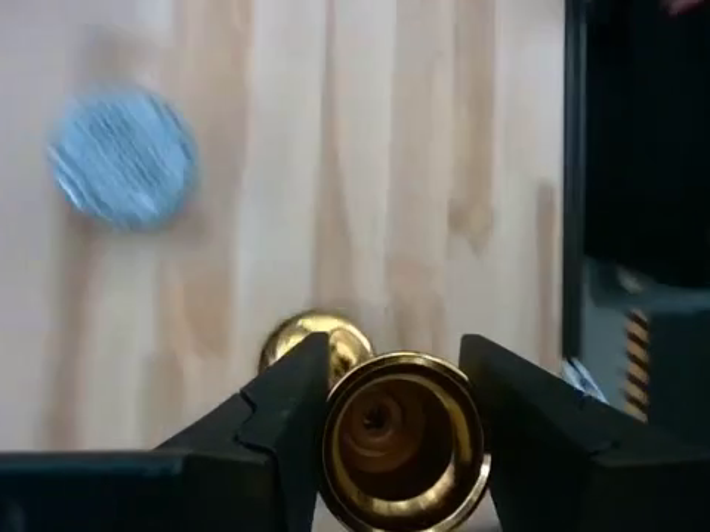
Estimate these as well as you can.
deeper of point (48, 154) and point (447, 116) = point (447, 116)
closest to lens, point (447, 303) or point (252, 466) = point (252, 466)
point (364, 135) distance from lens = 29.6 centimetres
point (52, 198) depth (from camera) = 23.3 centimetres
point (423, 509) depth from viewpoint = 8.5 centimetres
